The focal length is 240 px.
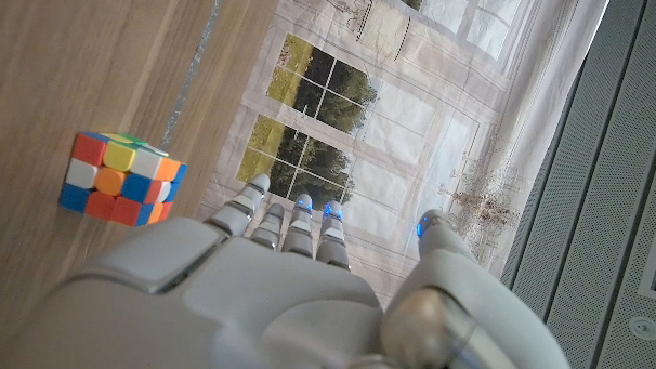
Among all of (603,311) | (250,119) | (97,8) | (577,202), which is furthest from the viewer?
(577,202)

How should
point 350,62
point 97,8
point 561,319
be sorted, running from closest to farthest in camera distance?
point 97,8, point 350,62, point 561,319

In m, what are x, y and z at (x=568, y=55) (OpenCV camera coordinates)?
(0.703, -0.345, 0.725)

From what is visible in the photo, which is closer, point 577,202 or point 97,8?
point 97,8

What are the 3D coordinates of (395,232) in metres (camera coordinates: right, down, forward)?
(0.181, 0.119, 0.640)

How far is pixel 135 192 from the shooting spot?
0.184 metres

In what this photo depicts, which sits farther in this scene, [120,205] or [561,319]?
[561,319]

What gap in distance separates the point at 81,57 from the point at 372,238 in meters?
0.584

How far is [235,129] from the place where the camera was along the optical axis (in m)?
0.560

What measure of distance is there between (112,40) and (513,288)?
5.891 feet

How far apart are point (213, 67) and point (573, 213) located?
1.680 metres

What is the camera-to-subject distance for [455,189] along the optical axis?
67.7 cm

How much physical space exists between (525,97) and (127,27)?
88.7 centimetres

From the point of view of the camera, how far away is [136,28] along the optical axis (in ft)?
0.644

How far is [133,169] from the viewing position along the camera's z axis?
184 mm

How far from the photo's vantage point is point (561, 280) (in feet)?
3.809

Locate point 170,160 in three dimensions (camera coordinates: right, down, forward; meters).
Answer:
(-0.134, -0.018, 0.204)

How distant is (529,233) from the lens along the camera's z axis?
4.538 feet

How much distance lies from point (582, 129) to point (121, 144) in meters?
1.936

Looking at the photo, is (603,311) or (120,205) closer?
(120,205)

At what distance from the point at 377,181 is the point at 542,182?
1383 millimetres

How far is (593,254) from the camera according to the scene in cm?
108.4

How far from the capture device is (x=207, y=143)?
17.69 inches
